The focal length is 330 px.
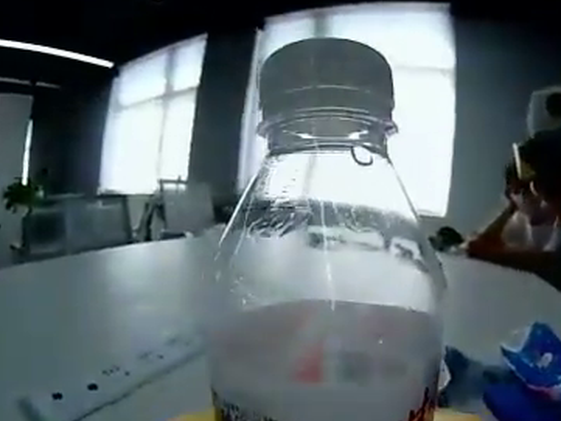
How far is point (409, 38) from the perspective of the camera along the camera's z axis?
2192 mm

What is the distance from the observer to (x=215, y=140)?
298.7 cm

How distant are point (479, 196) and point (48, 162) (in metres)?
5.96

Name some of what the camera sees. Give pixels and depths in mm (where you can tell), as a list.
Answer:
- white power strip [104,379]: 222 mm
- clear bottle [325,325]
- crumpled blue wrapper [555,390]: 155 mm

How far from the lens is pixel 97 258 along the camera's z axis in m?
0.68

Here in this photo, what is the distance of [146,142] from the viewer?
3.55 metres

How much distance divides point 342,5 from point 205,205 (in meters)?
2.02

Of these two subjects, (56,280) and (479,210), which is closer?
(56,280)

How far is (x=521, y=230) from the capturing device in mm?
1013

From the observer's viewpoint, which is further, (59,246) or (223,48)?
(223,48)

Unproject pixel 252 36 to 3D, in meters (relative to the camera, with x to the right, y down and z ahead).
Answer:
(-0.301, -1.682, 2.849)

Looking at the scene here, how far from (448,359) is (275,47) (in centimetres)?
300.8

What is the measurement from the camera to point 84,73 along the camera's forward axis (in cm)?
404.7

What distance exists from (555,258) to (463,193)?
4.033 feet

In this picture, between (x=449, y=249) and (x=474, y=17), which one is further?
(x=474, y=17)

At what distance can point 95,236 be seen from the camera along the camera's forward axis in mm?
1677

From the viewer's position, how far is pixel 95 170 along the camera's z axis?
13.038 feet

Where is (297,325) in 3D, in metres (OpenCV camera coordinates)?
(0.003, 0.024, 0.065)
